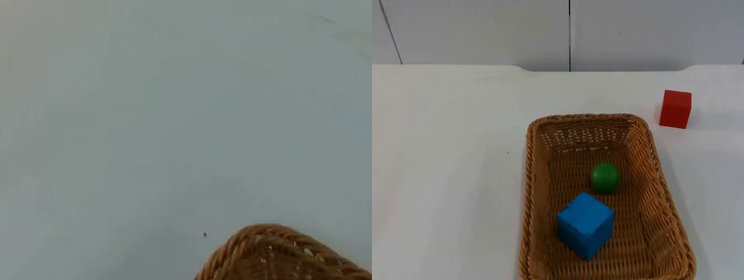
Q1. The spot at (194, 83) or the spot at (166, 257), farther from camera?
A1. the spot at (194, 83)

Q2. Say the depth of the table at (63, 83).
A2. 62.5 cm

Q3. Tell me how far into the scene the spot at (179, 15) sits, measured from the camera.
A3. 67.2 cm

Q4. I'm trying to figure out if the spot at (274, 198) or the spot at (205, 15) is closer to the camera. Which?
A4. the spot at (274, 198)

Q5. How far does the spot at (14, 137) lie from the point of view of this shot?
A5. 58.7 cm

Q6. Let me know the depth of the spot at (327, 110).
A6. 59.0 cm

Q7. Not the pixel distance, the real one: how far is the spot at (194, 83) from the table at (63, 83)?
A7. 12.0 cm

